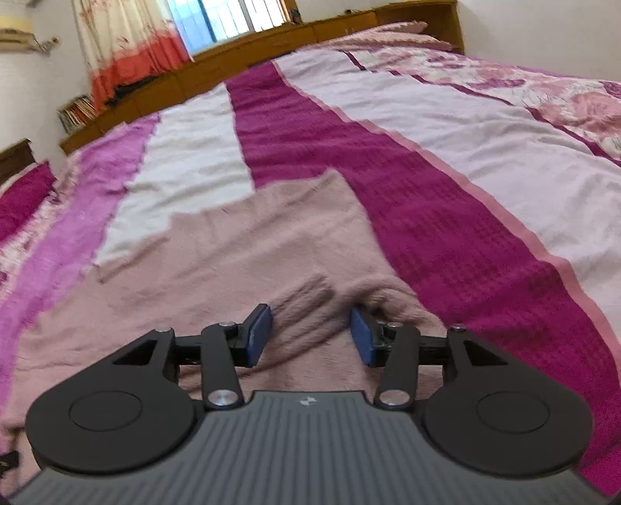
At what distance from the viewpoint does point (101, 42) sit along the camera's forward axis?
4.989 ft

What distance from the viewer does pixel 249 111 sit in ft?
2.230

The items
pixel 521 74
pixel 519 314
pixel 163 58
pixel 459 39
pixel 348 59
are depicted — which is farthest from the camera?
pixel 163 58

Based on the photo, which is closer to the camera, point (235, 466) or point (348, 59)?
point (235, 466)

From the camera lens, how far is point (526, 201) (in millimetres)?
191

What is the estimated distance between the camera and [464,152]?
26.6 centimetres

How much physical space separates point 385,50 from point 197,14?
2366 millimetres

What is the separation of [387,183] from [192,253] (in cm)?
20.1

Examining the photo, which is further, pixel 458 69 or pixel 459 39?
pixel 459 39

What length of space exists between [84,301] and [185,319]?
0.204 m

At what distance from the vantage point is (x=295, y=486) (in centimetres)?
3.3

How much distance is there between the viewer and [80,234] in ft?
1.570

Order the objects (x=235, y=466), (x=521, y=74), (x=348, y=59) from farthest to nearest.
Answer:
(x=348, y=59), (x=521, y=74), (x=235, y=466)

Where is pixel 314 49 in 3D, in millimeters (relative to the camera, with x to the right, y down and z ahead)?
(12, -665, 851)

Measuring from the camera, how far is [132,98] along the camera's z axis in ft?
5.802

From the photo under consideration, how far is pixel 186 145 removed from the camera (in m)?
0.625

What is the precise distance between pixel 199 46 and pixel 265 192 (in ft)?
9.030

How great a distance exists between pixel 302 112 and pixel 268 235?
388mm

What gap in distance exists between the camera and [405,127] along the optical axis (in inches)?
13.61

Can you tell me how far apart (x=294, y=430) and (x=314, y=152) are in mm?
347

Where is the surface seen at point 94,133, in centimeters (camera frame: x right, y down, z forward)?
(-176.9, -87.3, 176.7)

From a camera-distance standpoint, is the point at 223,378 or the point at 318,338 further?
the point at 318,338

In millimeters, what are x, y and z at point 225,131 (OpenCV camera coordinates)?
(-189, -240, 591)
